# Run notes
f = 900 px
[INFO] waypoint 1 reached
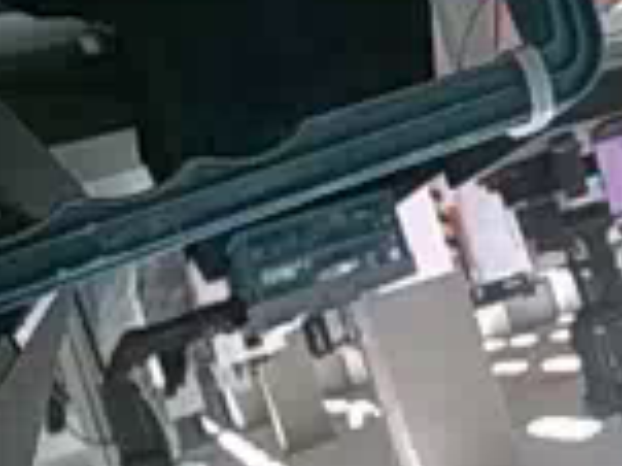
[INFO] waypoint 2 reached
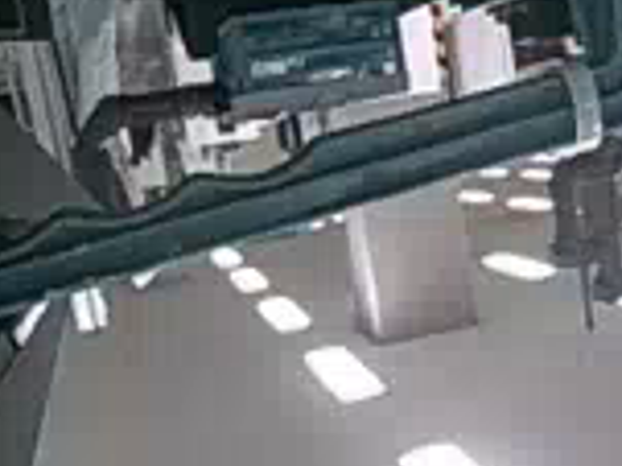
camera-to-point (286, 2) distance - 2.44 m
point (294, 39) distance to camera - 2.39 m
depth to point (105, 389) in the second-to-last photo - 2.60 m
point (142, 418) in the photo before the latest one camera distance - 2.61 m
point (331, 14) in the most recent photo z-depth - 2.43 m
